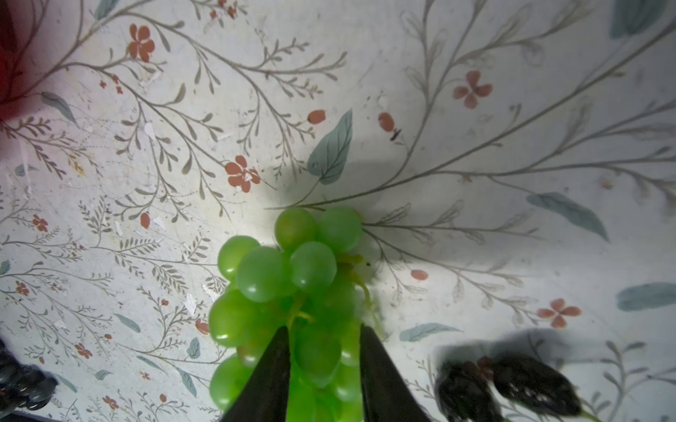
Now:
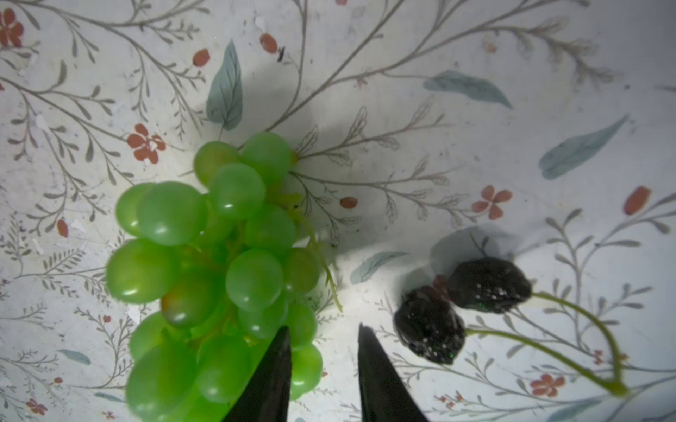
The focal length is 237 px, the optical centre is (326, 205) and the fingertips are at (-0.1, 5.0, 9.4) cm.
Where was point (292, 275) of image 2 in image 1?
[347, 342]
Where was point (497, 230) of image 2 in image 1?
[555, 337]
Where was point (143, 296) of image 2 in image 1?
[231, 341]
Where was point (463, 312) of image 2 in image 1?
[502, 398]
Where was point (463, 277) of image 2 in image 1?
[514, 373]
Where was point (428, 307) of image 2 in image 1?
[475, 392]
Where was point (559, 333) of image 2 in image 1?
out of view
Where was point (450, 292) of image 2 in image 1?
[497, 381]
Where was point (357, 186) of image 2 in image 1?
[432, 264]
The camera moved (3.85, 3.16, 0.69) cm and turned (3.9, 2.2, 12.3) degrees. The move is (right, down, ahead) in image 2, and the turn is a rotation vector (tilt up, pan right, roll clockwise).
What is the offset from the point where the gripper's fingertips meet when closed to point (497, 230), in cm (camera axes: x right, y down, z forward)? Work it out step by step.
Same point in image 1: (555, 337)
Lens distortion: small
With the camera's turn undone = (555, 337) rotated by (-3.9, -2.2, -12.3) degrees = (569, 302)
Parallax in x = 569 - 497 = 72 px
Pixels from centre = 569 - 326 = 243 px
Depth = (focal length · move right - pixels from centre · move ahead) / parallax = (237 · 3.85 - 243 · 0.69) / 72 = (912.45 - 167.67) / 72 = 744.78 / 72 = 10.3 cm
Right of the camera = (x - centre x) · depth / focal length = (497 - 326) · 10.3 / 237 = 7.4 cm
Down from the camera = (y - centre y) · depth / focal length = (230 - 205) · 10.3 / 237 = 1.1 cm
Offset = (right, down, depth) - fingertips = (7.4, 1.1, 10.3) - (-0.1, 5.0, 9.4) = (7.5, -3.9, 0.9) cm
Is that point where the fingertips would close? no
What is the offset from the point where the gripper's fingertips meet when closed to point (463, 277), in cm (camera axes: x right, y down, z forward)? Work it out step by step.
Same point in image 1: (514, 373)
Lens distortion: small
With the camera's turn undone = (514, 373) rotated by (-3.9, -2.2, -12.3) degrees = (541, 348)
Parallax in x = 541 - 463 = 78 px
Pixels from centre = 541 - 326 = 215 px
Depth = (focal length · move right - pixels from centre · move ahead) / parallax = (237 · 3.85 - 215 · 0.69) / 78 = (912.45 - 148.35) / 78 = 764.1 / 78 = 9.8 cm
Right of the camera ≈ 5.7 cm
Down from the camera ≈ 2.8 cm
Offset = (right, down, depth) - fingertips = (5.7, 2.8, 9.8) - (-0.1, 5.0, 9.4) = (5.8, -2.2, 0.4) cm
Is that point where the fingertips would close? no
